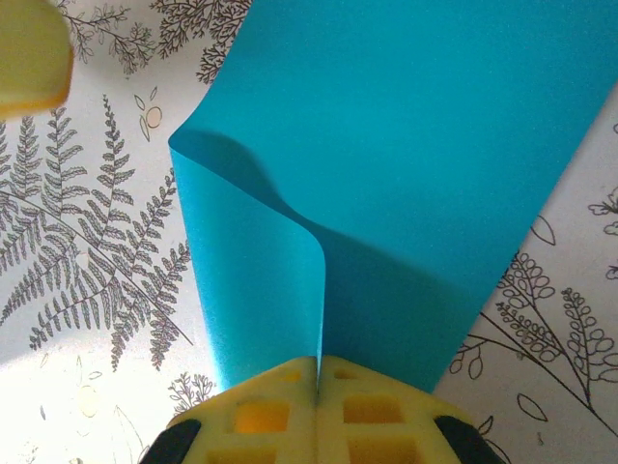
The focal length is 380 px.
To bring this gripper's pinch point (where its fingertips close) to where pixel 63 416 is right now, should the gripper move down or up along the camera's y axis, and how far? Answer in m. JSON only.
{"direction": "down", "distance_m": 0.031}

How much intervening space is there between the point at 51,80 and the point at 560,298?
105 mm

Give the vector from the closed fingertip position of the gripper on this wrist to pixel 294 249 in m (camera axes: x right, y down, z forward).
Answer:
(-0.006, -0.031, 0.006)

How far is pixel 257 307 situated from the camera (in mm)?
103

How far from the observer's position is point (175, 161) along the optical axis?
0.119 m

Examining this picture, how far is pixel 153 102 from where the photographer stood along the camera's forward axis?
0.128 meters

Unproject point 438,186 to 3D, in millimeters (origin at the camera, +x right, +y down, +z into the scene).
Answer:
(29, -10, 86)

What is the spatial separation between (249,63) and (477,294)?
0.291 feet

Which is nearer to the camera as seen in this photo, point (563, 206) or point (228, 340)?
point (563, 206)

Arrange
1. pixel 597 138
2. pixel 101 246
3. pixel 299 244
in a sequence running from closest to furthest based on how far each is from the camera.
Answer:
pixel 597 138
pixel 299 244
pixel 101 246

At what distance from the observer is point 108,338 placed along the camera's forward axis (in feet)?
0.419

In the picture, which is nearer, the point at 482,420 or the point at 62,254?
the point at 482,420

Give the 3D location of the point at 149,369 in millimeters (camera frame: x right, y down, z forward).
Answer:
(-52, 44, 119)

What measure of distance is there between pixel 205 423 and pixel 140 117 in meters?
0.107

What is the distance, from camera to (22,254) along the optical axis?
5.93 inches

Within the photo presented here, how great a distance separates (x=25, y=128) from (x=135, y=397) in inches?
4.79

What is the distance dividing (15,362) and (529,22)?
0.202 m

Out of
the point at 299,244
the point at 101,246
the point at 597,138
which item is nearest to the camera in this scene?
the point at 597,138

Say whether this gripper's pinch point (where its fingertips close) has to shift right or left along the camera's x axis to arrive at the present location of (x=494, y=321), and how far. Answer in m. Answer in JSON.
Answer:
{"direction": "right", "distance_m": 0.039}

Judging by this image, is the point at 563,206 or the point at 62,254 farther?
the point at 62,254

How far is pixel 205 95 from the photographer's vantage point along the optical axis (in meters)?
0.119

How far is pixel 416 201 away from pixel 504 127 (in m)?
0.025

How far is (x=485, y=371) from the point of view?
0.267ft

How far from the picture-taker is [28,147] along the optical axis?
0.508ft

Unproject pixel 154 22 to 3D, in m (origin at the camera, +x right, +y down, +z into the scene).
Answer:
(-0.055, -0.073, 0.131)

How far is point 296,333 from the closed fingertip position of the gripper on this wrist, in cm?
1.1

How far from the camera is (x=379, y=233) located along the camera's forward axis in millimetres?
91
